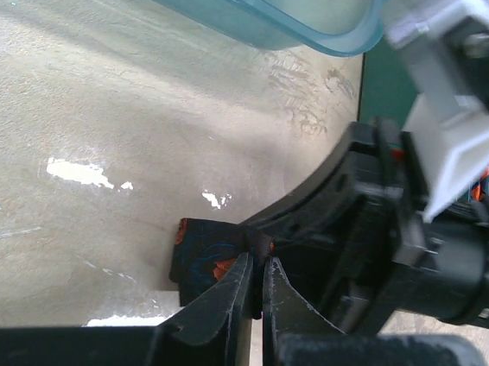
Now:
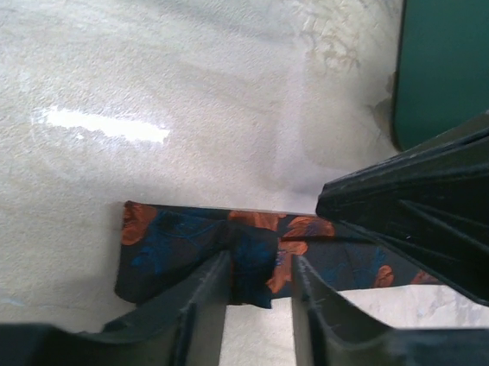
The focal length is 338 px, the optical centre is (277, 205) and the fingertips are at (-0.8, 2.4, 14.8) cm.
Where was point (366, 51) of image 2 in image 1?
[332, 121]
